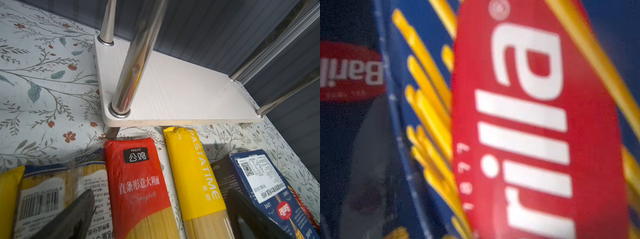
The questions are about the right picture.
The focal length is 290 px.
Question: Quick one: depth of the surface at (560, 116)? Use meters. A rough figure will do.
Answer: 0.05 m.

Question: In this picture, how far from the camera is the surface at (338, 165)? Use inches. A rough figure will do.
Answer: 4 in.

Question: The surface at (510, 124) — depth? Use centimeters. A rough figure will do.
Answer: 6 cm.

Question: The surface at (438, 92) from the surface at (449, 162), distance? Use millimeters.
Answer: 14 mm.

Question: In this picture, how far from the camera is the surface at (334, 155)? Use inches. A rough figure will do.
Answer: 4 in.

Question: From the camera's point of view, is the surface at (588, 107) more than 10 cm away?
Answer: No.

